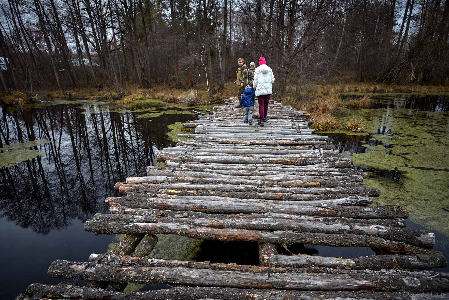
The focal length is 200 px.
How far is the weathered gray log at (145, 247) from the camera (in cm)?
215.8
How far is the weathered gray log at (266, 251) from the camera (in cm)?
198.3
